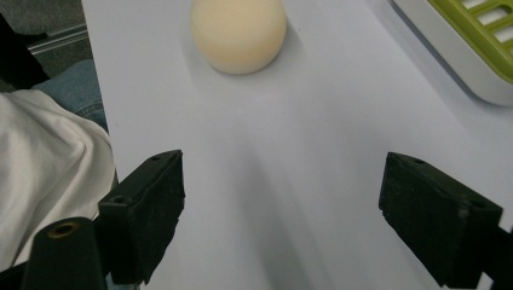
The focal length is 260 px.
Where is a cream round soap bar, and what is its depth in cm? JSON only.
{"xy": [237, 27], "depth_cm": 16.1}
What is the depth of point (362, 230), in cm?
15.1
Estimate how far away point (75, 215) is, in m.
0.24
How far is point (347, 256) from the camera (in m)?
0.15
